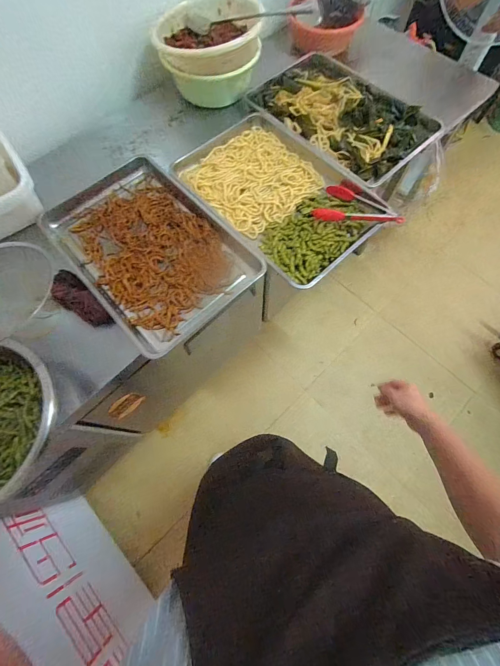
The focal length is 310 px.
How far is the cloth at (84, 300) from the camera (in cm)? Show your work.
Opposite edges: (56, 273), (109, 326)
True span ≈ 18.2 cm
Span in pixels = √((109 - 56)² + (326 - 273)²) = 75 px
Distance = focal length × true span / span in pixels = 310 × 18.2 / 75 = 75.2 cm
